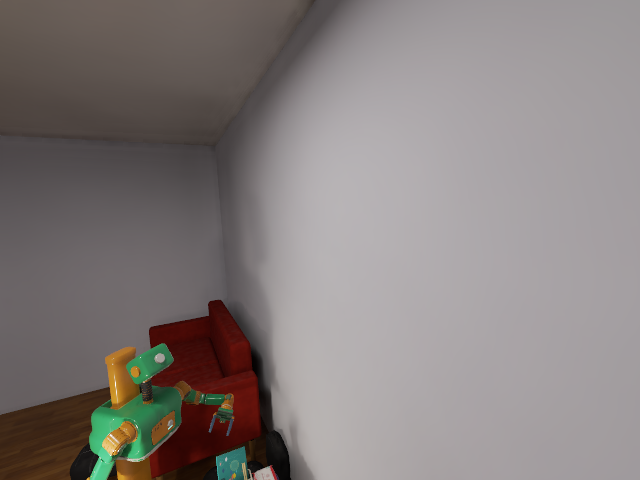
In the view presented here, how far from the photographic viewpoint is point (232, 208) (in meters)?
2.852

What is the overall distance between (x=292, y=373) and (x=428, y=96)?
5.137 feet

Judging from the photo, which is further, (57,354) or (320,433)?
(57,354)

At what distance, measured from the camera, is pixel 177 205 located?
10.782ft

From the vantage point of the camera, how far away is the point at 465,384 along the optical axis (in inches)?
26.62

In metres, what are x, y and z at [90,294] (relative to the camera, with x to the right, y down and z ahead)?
(-2.286, 0.543, 2.986)

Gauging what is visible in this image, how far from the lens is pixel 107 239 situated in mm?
3019

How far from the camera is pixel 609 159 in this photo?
425 mm

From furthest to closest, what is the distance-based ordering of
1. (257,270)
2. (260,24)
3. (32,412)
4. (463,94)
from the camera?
(32,412), (257,270), (260,24), (463,94)

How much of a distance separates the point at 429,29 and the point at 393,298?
67.5cm

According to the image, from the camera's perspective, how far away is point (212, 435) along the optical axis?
1.914 meters

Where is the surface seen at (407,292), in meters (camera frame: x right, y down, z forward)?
(0.239, 0.143, 0.817)

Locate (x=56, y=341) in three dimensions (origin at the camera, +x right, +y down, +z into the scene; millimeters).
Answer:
(-2540, 978, 2890)

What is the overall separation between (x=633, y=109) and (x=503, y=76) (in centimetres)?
20.7

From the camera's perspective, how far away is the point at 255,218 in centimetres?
214.6

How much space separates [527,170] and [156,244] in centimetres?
343.4

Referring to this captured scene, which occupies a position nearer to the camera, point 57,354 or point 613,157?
point 613,157

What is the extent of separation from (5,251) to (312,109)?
3.208 meters

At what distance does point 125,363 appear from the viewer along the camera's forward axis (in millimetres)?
1418

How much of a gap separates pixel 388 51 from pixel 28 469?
3353 millimetres

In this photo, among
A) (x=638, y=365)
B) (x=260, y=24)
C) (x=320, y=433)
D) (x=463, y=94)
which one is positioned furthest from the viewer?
(x=320, y=433)

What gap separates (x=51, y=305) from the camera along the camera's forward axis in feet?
9.364

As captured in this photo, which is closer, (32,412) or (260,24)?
(260,24)
